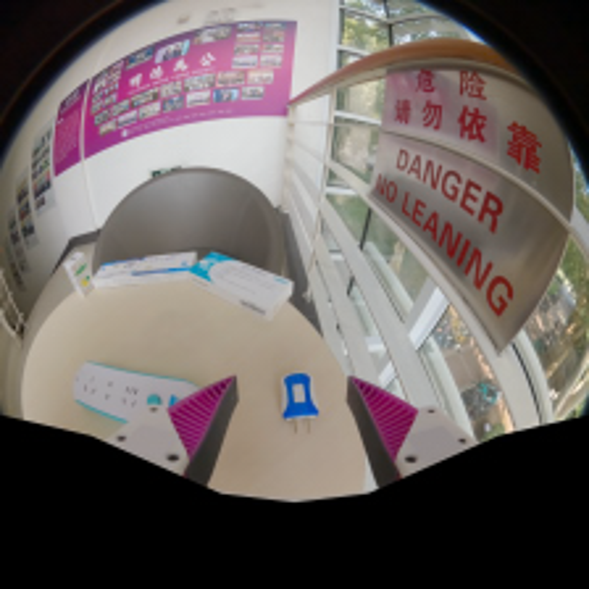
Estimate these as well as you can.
Q: What is the distance between the camera and pixel x=416, y=403 in millimeters? Reply in plain English.
A: About 288 mm from the camera.
Q: What is the distance between the camera and pixel x=324, y=198 in millimeters? Reply in plain English.
A: About 849 mm from the camera.
Q: What is the distance between the camera and pixel x=243, y=140 in millimeters? Reply in plain English.
A: About 1636 mm from the camera.
Q: What is the distance between the camera and pixel x=377, y=237 in millimeters? Reply in plain English.
A: About 2341 mm from the camera.
Q: What is the distance between the camera and pixel x=156, y=382 in millimeters? Reply in plain English.
A: About 191 mm from the camera.
Q: What is the distance between the camera and pixel x=261, y=456 in millimeters? Reply in plain English.
A: About 175 mm from the camera.
Q: At what distance from the camera does pixel x=351, y=214 appear in millimeters? Reply in plain English.
A: It's roughly 2434 mm from the lens.
Q: Find the distance between pixel x=261, y=456 and pixel x=156, y=382. Give it in millimeters. Reply in plain English.
A: 128 mm or so.
